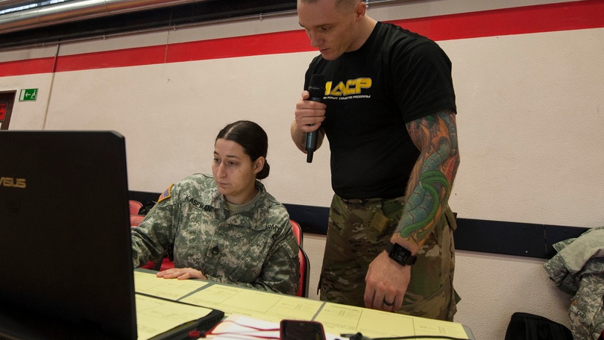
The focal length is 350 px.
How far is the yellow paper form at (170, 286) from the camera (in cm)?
92.4
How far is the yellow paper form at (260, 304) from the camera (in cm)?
82.1
